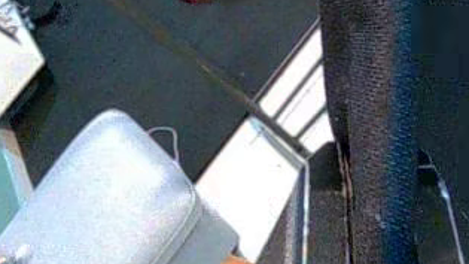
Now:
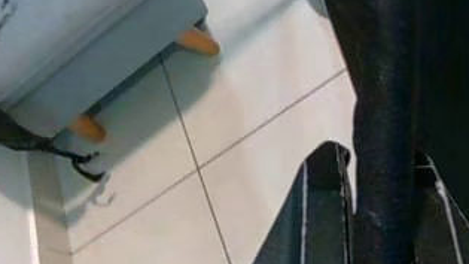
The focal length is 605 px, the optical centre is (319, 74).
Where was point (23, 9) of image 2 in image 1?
out of view
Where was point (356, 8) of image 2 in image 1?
on the gripper
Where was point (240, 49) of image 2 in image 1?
out of view
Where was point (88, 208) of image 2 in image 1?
out of view
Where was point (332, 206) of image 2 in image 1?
on the gripper
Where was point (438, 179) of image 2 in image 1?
on the gripper
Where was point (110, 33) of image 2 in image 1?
out of view
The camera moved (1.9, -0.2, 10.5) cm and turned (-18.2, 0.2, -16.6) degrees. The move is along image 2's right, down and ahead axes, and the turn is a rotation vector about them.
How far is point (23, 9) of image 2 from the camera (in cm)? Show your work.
Match in image 1: out of view, so can't triangulate
Estimated depth ≈ 107.8 cm
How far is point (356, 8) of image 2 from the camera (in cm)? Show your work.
Match in image 1: it moves with the camera, so can't triangulate
Estimated depth ≈ 9.6 cm
